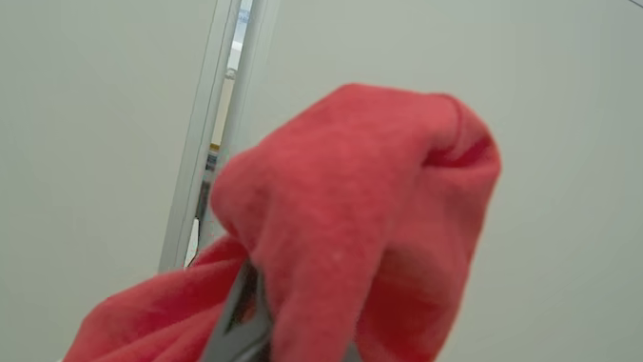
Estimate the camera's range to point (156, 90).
56.5cm
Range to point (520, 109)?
77.3cm
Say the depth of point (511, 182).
76.4cm
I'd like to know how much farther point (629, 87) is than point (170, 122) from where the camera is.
29.2cm
